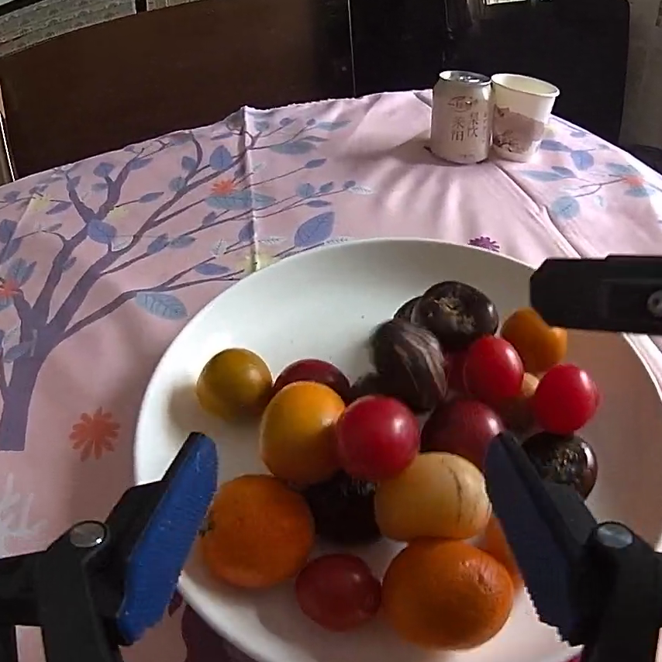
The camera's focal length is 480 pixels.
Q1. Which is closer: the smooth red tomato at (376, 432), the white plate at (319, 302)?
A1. The smooth red tomato sits closer.

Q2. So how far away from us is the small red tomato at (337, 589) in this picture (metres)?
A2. 0.150 metres from the camera.

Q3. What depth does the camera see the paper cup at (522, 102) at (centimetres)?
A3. Around 42.8 centimetres.

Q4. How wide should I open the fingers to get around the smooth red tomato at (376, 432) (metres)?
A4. About 0.029 metres, judging by the image.

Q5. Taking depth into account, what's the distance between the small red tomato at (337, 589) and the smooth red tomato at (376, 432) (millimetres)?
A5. 60 millimetres

